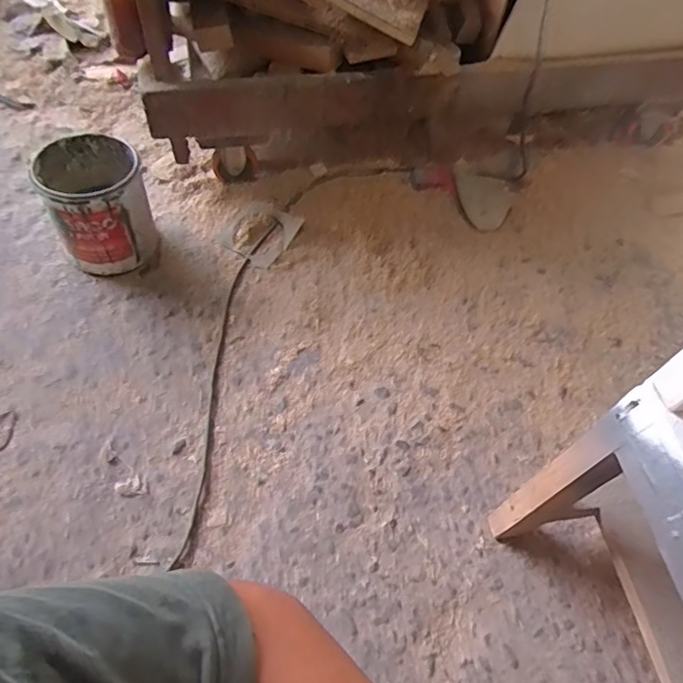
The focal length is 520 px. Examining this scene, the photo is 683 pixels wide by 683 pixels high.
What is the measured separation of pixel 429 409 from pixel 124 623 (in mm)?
718

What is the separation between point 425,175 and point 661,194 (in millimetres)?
584

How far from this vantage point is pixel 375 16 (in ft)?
2.916

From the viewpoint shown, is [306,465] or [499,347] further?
[499,347]

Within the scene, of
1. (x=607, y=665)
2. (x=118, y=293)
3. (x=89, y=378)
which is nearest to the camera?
(x=607, y=665)

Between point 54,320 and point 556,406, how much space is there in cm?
96.6

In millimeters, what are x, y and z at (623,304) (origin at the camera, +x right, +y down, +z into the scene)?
(586, -77, 1089)

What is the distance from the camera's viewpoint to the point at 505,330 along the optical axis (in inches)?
40.71

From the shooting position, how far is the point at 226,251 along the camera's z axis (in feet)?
3.638

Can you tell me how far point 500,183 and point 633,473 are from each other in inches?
34.96

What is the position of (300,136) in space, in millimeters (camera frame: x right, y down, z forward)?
(-106, -523, 1336)

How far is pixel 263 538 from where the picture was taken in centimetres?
79.9

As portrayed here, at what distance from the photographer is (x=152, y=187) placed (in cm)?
120.3

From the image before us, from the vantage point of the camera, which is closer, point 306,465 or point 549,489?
point 549,489

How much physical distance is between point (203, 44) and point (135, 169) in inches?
12.28

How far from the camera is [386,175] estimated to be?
1209 mm

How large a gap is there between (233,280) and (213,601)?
82.6 cm

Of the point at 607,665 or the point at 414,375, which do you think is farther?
the point at 414,375

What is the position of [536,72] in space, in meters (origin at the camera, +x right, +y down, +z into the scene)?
(0.386, -0.533, 1.035)

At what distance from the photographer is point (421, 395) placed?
0.948 m

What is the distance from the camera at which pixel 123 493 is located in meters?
0.825

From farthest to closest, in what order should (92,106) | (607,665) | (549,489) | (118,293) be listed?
(92,106) → (118,293) → (607,665) → (549,489)

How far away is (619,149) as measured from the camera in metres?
1.334
